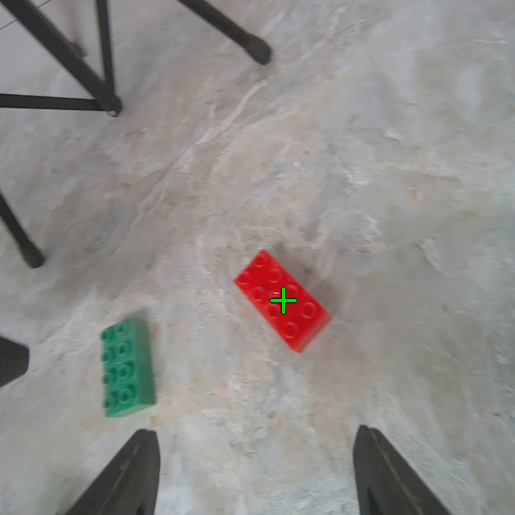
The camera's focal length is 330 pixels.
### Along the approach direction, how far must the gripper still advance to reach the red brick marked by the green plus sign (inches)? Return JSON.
{"value_in": 4.7}

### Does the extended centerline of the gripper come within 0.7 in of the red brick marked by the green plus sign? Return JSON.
{"value": false}

